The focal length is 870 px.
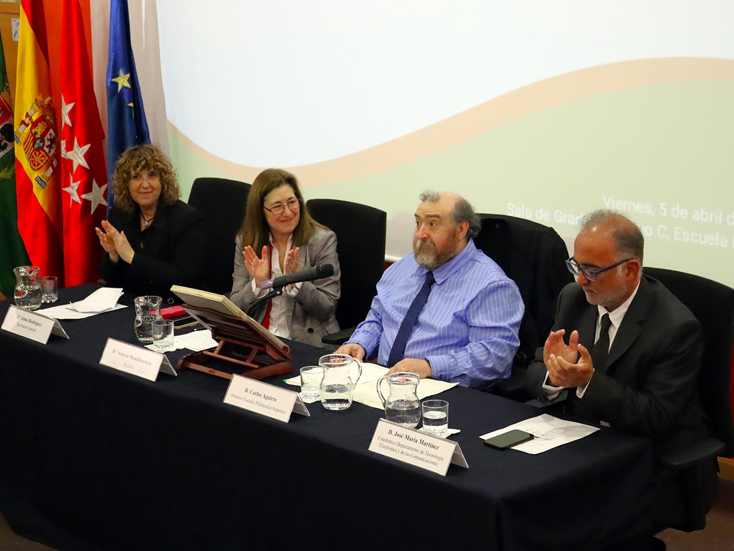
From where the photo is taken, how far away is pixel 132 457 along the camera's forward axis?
103 inches

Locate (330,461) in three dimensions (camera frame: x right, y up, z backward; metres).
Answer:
(-0.09, -0.44, -2.07)

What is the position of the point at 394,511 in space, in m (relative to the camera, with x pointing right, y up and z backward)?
(0.06, -0.53, -1.95)

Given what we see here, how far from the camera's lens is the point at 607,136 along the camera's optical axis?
3.16 metres

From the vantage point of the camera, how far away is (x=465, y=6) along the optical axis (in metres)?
3.49

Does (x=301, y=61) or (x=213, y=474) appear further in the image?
(x=301, y=61)

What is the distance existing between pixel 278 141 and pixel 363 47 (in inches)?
28.3

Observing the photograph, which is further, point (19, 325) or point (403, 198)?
point (403, 198)

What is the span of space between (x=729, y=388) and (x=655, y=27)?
1315mm

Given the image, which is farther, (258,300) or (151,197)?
(151,197)

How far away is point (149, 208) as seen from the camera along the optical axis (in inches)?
148

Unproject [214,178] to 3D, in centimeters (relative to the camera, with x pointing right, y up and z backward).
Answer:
(-72, 46, -408)

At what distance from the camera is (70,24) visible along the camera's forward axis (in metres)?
4.75

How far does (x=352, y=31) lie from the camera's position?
3953 millimetres

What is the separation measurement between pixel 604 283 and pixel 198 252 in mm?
1967

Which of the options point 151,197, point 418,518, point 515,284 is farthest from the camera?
point 151,197

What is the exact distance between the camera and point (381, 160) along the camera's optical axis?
13.0 ft

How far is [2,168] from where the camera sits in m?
5.05

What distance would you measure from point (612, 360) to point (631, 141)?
115 centimetres

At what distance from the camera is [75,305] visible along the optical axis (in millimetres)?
3244

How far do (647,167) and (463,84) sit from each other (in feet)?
2.84

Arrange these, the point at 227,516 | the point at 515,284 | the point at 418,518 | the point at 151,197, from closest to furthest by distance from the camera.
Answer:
the point at 418,518 → the point at 227,516 → the point at 515,284 → the point at 151,197

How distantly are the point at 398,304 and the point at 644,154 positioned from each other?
1021 mm
